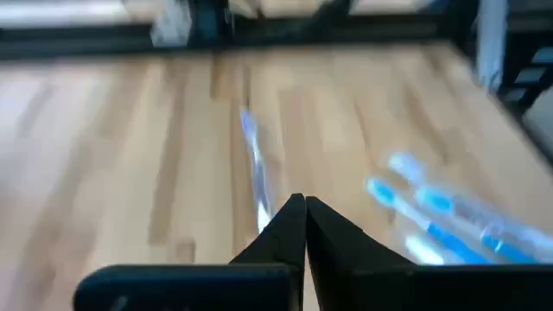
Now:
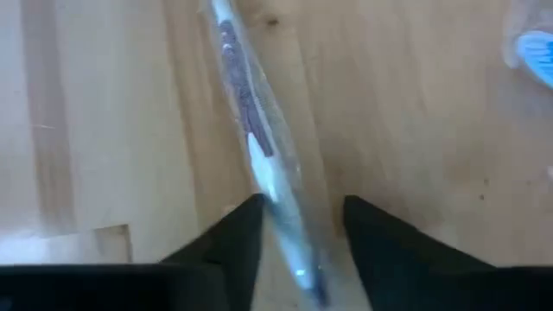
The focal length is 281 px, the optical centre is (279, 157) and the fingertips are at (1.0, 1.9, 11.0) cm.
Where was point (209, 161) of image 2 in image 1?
[241, 216]
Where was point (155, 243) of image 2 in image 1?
[209, 250]
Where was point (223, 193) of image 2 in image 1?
[245, 229]
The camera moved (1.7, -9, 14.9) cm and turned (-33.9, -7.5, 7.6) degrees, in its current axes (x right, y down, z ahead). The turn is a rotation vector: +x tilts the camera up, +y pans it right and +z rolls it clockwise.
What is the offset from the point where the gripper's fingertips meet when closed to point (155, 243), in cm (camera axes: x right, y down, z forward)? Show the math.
Match in image 1: (209, 250)
Lens distortion: small
Without the rotation = (209, 250) rotated by (33.9, 7.5, -7.6) degrees = (250, 84)
Disparity in y = 84 - 243 = -159 px
Pixels from centre = 84 - 157 = -73 px
Depth = (focal length × move down - pixels from centre × move ahead) / disparity = (281 × (-9) - (-73) × 14.9) / (-159) = (-2529 - (-1087.7)) / (-159) = -1441.3 / (-159) = 9.1 cm
Right of the camera = (x - centre x) × depth / focal length = (155 - 279) × 9.1 / 281 = -4.0 cm
Down from the camera = (y - centre y) × depth / focal length = (243 - 157) × 9.1 / 281 = 2.8 cm
Offset = (right, down, depth) - fingertips = (-4.0, 2.8, 9.1) - (1.0, 1.9, 11.0) = (-5.0, 0.9, -1.9) cm
Between the fingers? no
